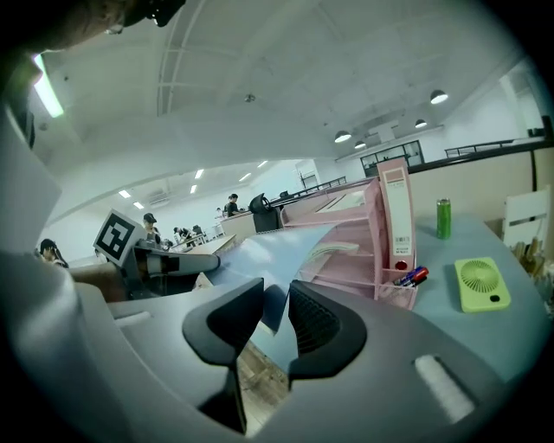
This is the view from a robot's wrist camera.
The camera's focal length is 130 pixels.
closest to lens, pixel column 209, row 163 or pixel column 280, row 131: pixel column 209, row 163
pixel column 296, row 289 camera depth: 0.08 meters
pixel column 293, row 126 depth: 3.64 meters
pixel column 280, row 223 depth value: 1.08 meters
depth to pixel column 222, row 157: 2.46 meters
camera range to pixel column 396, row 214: 0.22 meters
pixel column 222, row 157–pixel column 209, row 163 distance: 0.32 meters
